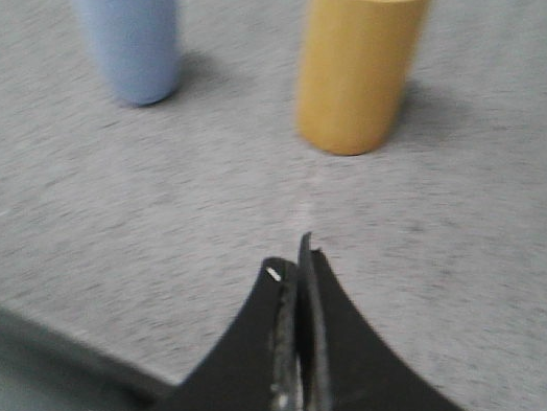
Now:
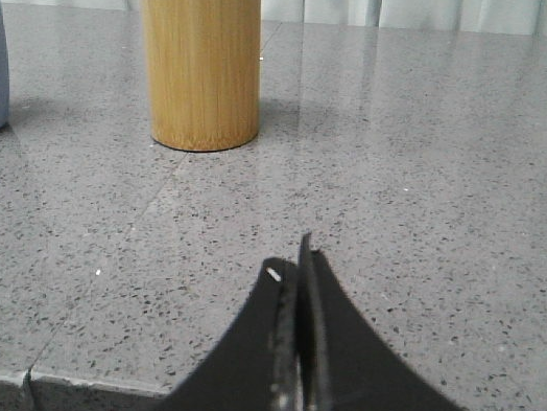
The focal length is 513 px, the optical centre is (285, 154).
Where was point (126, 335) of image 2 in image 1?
hidden
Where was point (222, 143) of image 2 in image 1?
[356, 150]
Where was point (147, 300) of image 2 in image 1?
hidden
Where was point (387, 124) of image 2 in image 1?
[522, 139]
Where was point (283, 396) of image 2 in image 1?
on the gripper
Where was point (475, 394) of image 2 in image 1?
out of view
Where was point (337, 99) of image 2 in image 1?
[477, 90]
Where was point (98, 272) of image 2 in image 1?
hidden
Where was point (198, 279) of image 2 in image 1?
hidden
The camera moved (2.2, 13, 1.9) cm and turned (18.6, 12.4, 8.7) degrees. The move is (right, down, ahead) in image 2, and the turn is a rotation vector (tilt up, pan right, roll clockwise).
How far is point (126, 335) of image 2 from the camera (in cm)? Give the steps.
Same point in image 1: hidden, so can't triangulate
Estimated depth ≈ 20.9 cm
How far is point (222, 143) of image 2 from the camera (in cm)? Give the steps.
Same point in image 1: (356, 150)
Lens distortion: small
With the camera's turn undone = (356, 150) rotated by (-18.6, -12.4, -8.7) degrees = (256, 319)
Shift in y = 319 - 143 = 176 px
Pixels from centre = 319 - 154 = 165 px
Depth = (focal length * move down - pixels from centre * move ahead) / shift = (513 * 13 - 165 * 1.9) / 176 = (6669 - 313.5) / 176 = 6355.5 / 176 = 36.1 cm
